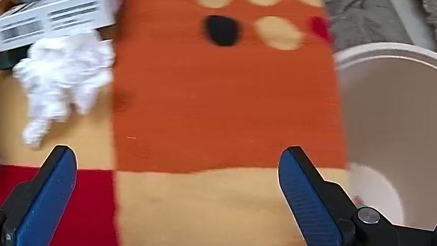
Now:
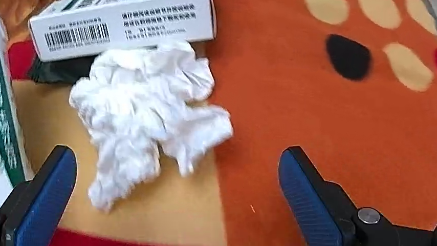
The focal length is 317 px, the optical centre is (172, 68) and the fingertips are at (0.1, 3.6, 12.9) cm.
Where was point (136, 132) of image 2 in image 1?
[51, 85]
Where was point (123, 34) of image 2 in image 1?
[50, 26]
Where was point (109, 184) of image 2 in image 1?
[36, 125]
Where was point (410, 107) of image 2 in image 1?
[274, 62]
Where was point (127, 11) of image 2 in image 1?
[52, 10]
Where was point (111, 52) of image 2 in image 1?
[43, 40]
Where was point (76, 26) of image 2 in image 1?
[20, 24]
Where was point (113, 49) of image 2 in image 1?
[44, 38]
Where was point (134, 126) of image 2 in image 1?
[50, 82]
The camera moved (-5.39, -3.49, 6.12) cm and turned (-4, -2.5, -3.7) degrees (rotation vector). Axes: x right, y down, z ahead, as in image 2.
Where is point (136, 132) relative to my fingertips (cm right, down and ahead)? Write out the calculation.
In image 1: (51, 85)
Lens distortion: small
Without the rotation = (51, 85) rotated by (4, 2.5, 3.7) degrees = (67, 55)
Disparity in y = 55 - 132 = -77 px
Pixels from centre = 55 - 68 = -13 px
Depth = (focal length * move down - pixels from centre * move ahead) / disparity = (317 * (-3.49) - (-13) * 6.12) / (-77) = (-1106.33 - (-79.56)) / (-77) = -1026.77 / (-77) = 13.3 cm
Right of the camera = (x - centre x) * depth / focal length = (136 - 172) * 13.3 / 317 = -1.5 cm
Down from the camera = (y - centre y) * depth / focal length = (132 - 68) * 13.3 / 317 = 2.7 cm
Offset = (right, down, depth) - fingertips = (-1.5, 2.7, 13.3) - (0.1, 3.6, 12.9) = (-1.6, -0.9, 0.4) cm
Between the fingers? maybe
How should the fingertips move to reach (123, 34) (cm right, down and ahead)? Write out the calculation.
In image 1: (50, 26)
Lens distortion: too large to triangulate
Depth: about 16.7 cm
Right of the camera: about -2.7 cm
Down from the camera: about -1.9 cm
Offset = (right, down, depth) - fingertips = (-2.7, -1.9, 16.7) - (0.1, 3.6, 12.9) = (-2.8, -5.5, 3.8) cm
Between the fingers? no
